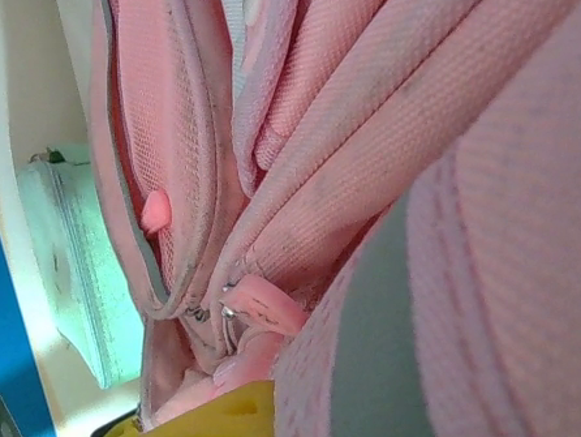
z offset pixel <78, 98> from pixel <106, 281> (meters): 0.221
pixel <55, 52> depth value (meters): 0.667
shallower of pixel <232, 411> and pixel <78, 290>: pixel <232, 411>
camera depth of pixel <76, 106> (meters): 0.680
